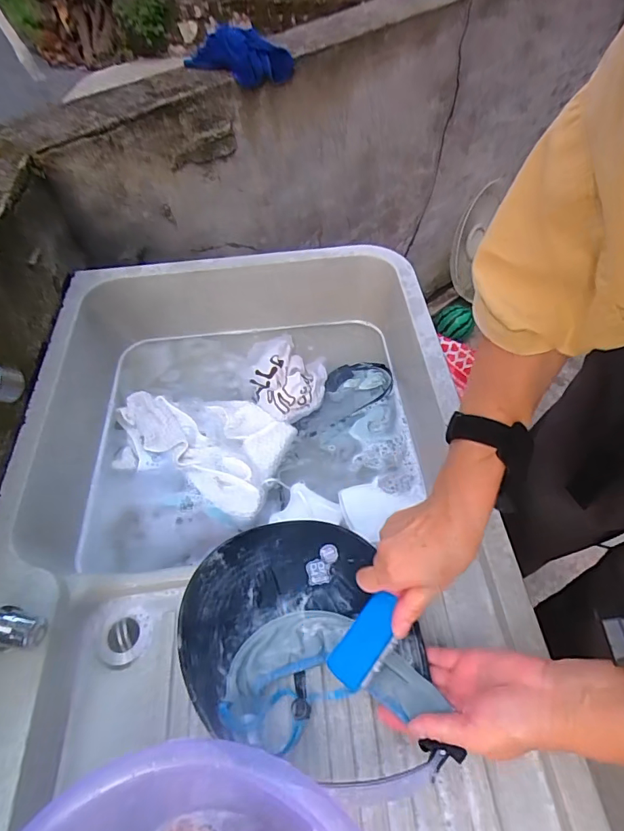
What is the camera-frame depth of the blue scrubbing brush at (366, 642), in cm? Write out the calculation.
Edges: (397, 598), (337, 680)
Physical size parallel to the image plane ≈ 9.1 cm
Size in pixels = √((397 - 337)² + (680 - 598)²) = 102 px
Focal length ≈ 450 px
Depth = focal length × physical size / size in pixels = 450 × 9.1 / 102 = 40.1 cm
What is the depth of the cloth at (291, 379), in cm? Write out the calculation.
Edges: (286, 334), (286, 422)
Physical size parallel to the image plane ≈ 15.6 cm
Size in pixels = 422 - 334 = 88 px
Depth = focal length × physical size / size in pixels = 450 × 15.6 / 88 = 79.8 cm
